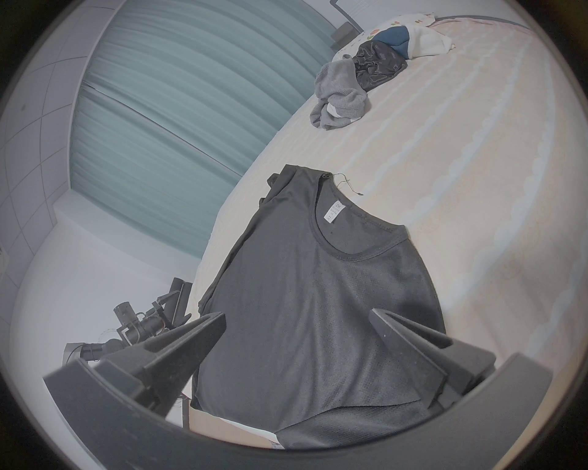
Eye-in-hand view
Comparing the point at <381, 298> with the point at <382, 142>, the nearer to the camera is the point at <381, 298>.
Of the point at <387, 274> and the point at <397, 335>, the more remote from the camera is the point at <387, 274>.
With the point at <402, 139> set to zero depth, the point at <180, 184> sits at 1317 millimetres.
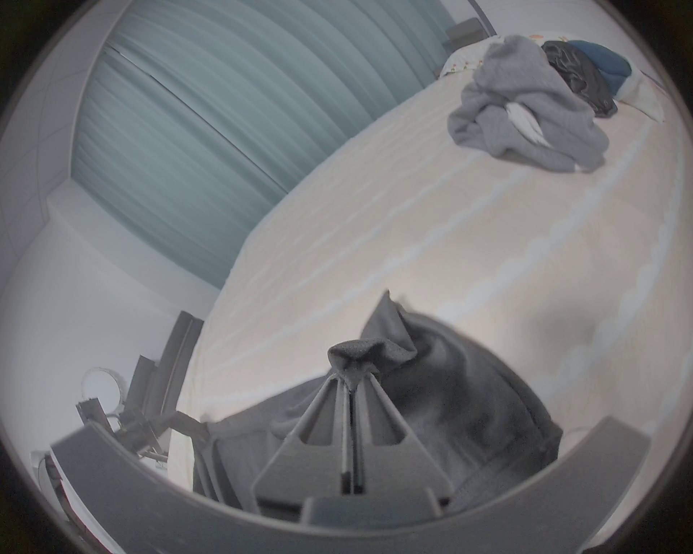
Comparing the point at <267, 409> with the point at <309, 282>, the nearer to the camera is the point at <267, 409>.
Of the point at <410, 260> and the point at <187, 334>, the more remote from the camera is the point at <187, 334>.
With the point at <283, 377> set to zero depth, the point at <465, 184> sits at -29 millimetres.
